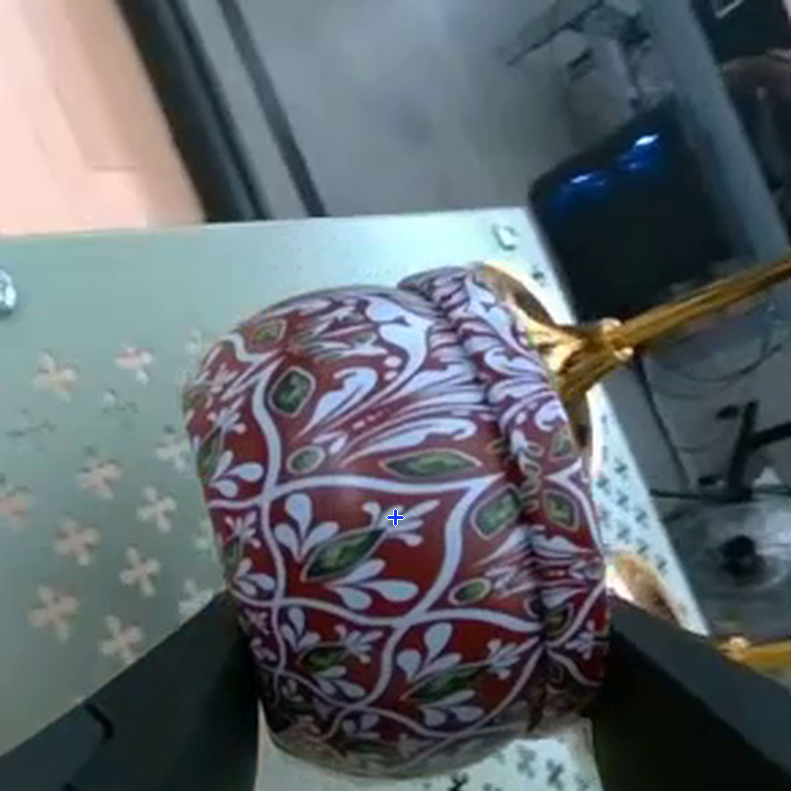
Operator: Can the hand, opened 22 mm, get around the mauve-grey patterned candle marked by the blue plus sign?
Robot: No.
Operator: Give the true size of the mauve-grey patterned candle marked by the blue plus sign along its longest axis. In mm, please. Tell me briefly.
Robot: Somewhere around 53 mm.
